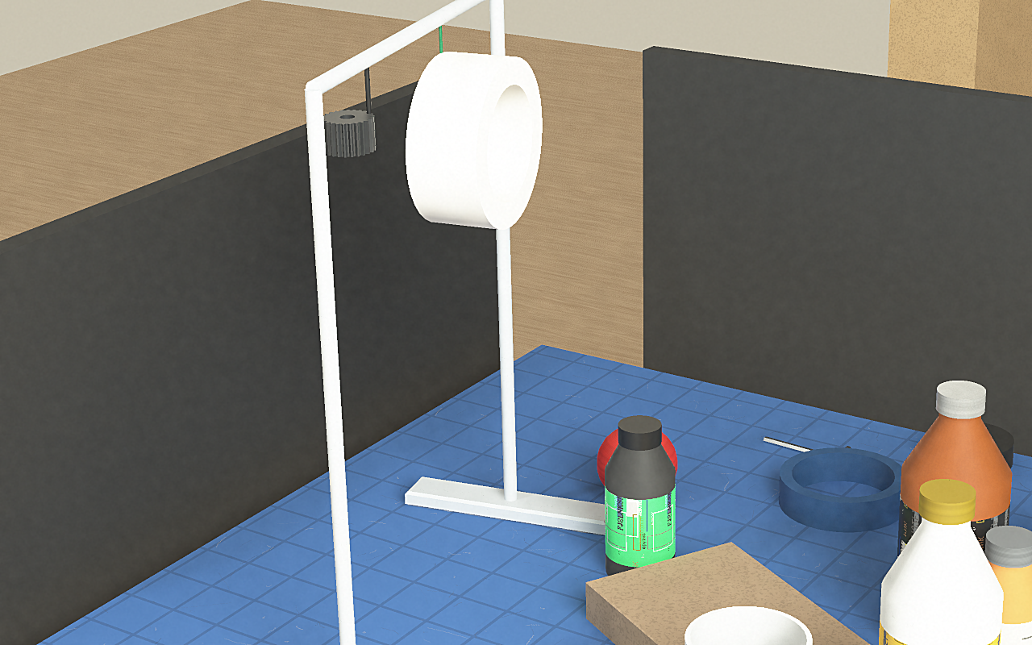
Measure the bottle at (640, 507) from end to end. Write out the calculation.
True size ~ 10.5 cm
Opposite edges: (640, 415), (640, 566)
Size in pixels = 566 - 415 = 151 px
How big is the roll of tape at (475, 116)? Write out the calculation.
True size ~ 10.8 cm
Opposite edges: (465, 225), (482, 54)
Size in pixels = sqrt((482 - 465)**2 + (225 - 54)**2) = 172 px
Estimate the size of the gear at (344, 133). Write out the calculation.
True size ~ 2.9 cm
Opposite edges: (325, 134), (374, 132)
Size in pixels = sqrt((374 - 325)**2 + (134 - 132)**2) = 49 px
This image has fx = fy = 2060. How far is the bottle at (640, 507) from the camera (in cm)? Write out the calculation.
Depth = focal length * true size / size in pixels = 2060 * 10.5 / 151 = 143.2 cm
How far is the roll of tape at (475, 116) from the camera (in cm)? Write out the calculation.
Depth = focal length * true size / size in pixels = 2060 * 10.8 / 172 = 129.3 cm
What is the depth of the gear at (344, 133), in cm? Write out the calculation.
Depth = focal length * true size / size in pixels = 2060 * 2.9 / 49 = 121.9 cm
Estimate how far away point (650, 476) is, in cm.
140.9
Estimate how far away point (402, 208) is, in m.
1.71
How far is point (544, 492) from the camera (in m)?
1.58
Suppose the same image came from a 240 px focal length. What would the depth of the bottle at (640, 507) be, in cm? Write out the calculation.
Depth = focal length * true size / size in pixels = 240 * 10.5 / 151 = 16.7 cm
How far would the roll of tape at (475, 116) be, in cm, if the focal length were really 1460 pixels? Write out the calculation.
Depth = focal length * true size / size in pixels = 1460 * 10.8 / 172 = 91.7 cm
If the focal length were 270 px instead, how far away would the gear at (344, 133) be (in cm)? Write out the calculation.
Depth = focal length * true size / size in pixels = 270 * 2.9 / 49 = 16.0 cm
